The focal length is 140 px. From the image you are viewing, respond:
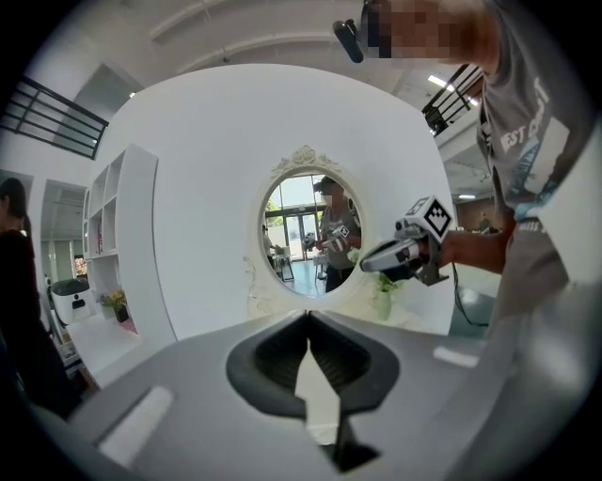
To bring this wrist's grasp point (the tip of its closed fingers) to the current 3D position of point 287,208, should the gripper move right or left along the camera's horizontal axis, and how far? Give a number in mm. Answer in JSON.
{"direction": "left", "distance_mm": 82}

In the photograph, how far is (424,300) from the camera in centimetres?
61.8

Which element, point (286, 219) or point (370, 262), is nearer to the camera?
point (370, 262)

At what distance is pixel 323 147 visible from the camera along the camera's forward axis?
59.6 centimetres

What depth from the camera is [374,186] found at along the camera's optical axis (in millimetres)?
608

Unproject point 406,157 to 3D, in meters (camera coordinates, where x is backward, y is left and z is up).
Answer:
(-0.615, -0.571, 0.457)

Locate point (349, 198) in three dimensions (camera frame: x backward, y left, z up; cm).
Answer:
(-62.0, -21.1, 18.9)

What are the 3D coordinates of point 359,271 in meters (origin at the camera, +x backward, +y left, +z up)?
(-0.602, -0.253, -0.145)

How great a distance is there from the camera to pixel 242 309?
0.610 m

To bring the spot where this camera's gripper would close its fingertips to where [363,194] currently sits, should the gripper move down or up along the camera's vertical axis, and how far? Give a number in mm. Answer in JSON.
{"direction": "up", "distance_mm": 254}

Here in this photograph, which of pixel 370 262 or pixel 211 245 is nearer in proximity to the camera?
pixel 370 262

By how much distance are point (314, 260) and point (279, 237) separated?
0.194 meters

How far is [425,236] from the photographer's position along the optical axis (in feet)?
0.691

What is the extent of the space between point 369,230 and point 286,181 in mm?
439

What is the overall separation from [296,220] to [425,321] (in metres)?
0.955

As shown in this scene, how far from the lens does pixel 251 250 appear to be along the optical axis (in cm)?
58.8

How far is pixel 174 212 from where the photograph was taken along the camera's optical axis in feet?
2.115

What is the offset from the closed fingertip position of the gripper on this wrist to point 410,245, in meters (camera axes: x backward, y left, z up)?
(-0.108, -0.183, 0.043)

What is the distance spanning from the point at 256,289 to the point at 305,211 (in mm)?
418

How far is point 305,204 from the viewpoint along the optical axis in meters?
0.643

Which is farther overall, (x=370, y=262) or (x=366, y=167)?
(x=366, y=167)

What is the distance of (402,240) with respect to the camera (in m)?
0.243

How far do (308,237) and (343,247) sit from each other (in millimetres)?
168

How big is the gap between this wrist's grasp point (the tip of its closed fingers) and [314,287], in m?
0.563

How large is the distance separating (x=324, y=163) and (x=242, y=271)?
0.601 meters
